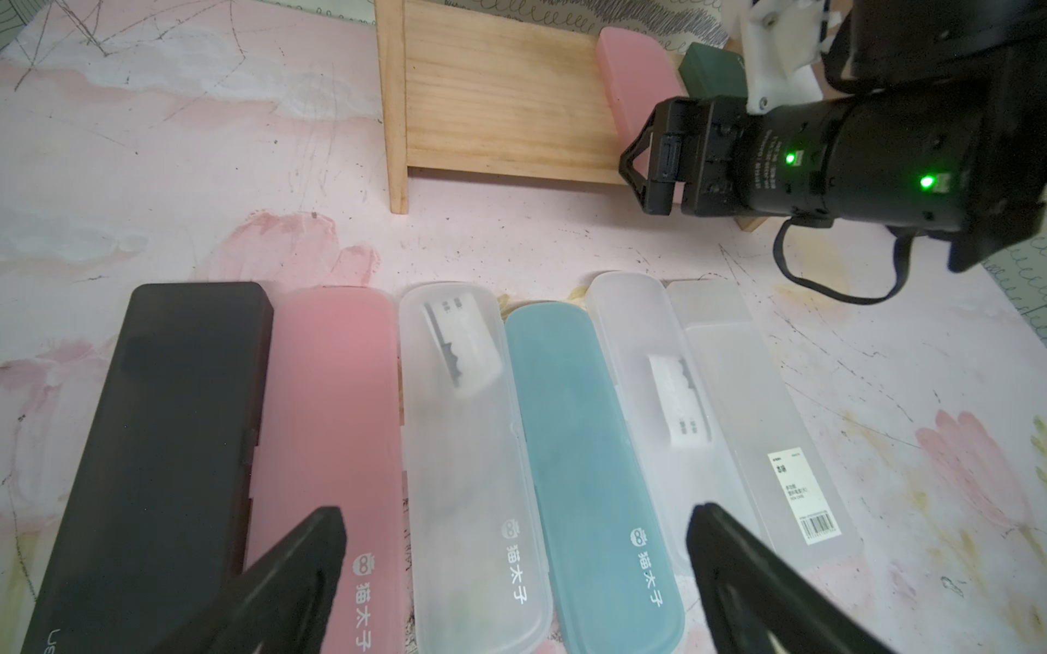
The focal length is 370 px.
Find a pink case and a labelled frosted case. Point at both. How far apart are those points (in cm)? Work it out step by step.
Pink case: pixel (329, 439), depth ≈ 21.4 cm
Labelled frosted case: pixel (477, 546), depth ≈ 20.7 cm
Offset across the image ≈ 10.3 cm
Depth offset = 21.4 - 20.7 = 0.7 cm
Total distance = sqrt(offset across the image^2 + depth offset^2) = sqrt(10.3^2 + 0.7^2) = 10.3 cm
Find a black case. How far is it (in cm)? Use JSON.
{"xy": [150, 543], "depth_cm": 17.5}
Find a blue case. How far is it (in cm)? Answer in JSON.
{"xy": [619, 605], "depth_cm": 21.1}
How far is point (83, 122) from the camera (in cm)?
29.1
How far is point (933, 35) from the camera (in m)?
0.129
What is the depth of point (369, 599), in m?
0.184
